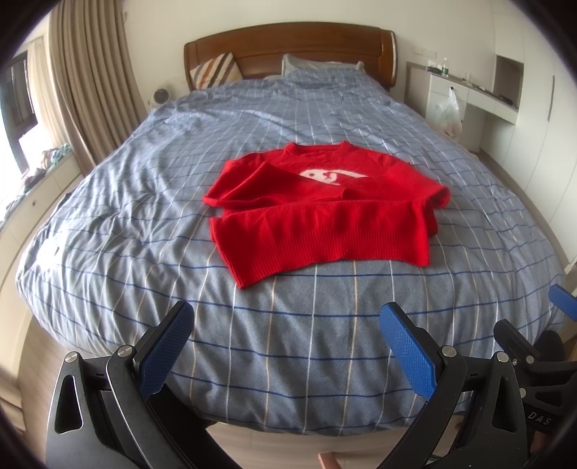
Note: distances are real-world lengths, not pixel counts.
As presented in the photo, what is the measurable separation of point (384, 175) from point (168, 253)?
41.2 cm

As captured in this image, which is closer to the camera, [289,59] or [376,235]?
[376,235]

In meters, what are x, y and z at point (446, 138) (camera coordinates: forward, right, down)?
(0.551, 0.547, -0.343)

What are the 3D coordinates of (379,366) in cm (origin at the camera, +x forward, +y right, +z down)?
(20.9, 10.8, 14.5)

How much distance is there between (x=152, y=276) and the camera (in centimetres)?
27.6

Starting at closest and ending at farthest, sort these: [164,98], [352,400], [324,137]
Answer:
[352,400]
[324,137]
[164,98]

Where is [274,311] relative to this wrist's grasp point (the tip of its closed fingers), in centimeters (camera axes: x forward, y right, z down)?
(11.3, -1.2, 4.7)

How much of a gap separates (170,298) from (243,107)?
0.958 metres

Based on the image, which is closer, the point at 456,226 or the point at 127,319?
the point at 127,319

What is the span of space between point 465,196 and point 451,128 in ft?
4.792

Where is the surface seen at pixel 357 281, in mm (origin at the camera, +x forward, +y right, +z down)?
(254, 86, 49)

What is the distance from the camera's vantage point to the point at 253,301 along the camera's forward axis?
0.252 meters

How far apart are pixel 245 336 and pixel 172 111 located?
122.1 cm

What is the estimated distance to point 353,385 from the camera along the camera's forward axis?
0.207 metres

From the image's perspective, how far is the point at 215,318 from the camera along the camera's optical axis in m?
0.247

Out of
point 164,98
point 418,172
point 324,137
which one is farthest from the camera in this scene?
point 164,98

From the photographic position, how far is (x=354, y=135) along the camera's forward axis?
0.559 m

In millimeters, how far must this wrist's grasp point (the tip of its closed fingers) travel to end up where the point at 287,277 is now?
138

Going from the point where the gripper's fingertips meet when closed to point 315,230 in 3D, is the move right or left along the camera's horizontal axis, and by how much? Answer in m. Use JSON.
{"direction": "right", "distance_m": 0.039}

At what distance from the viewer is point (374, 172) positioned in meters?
0.416

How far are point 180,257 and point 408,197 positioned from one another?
387 millimetres

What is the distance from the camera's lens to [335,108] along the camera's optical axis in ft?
2.594

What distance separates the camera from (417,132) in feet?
1.942

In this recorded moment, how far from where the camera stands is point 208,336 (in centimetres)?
23.9

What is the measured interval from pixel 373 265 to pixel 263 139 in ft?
1.545

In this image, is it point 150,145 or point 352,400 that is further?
point 150,145

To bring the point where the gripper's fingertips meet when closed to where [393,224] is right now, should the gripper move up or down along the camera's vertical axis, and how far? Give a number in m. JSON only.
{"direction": "up", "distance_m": 0.056}
